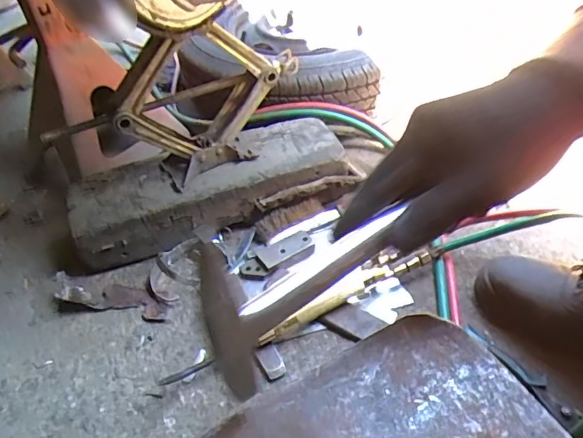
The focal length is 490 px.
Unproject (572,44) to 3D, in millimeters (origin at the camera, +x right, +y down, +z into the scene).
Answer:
(172, -107, 302)

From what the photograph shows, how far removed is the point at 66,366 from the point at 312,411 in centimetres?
45.0

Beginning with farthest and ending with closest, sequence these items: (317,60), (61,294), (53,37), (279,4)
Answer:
(279,4)
(317,60)
(53,37)
(61,294)

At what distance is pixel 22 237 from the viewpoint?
81.3 cm

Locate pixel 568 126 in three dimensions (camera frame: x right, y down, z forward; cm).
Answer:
(17.0, -5.6, 30.3)

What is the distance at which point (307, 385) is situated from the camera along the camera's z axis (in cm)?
32.8

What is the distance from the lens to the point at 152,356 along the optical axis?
641 mm

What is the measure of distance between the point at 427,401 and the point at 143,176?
1.853ft

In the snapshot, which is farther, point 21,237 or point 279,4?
point 279,4

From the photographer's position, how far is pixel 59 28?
76.3 centimetres

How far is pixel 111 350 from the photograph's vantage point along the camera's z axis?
25.66 inches

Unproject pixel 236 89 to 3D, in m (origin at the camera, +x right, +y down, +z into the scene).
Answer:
(-0.082, -0.192, 0.737)

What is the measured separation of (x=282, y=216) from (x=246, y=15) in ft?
1.944

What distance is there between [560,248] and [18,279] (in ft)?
2.670

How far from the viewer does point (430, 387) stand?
1.059 ft

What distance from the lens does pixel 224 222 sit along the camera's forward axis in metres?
0.768

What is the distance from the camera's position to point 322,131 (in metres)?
0.809

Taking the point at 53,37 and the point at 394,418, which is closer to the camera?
the point at 394,418

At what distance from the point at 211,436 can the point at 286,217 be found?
1.585 ft

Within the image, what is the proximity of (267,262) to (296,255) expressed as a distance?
0.150 ft

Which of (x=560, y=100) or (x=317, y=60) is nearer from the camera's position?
(x=560, y=100)

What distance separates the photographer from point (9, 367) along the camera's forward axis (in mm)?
644

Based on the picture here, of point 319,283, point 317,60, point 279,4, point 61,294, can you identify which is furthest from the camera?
point 279,4
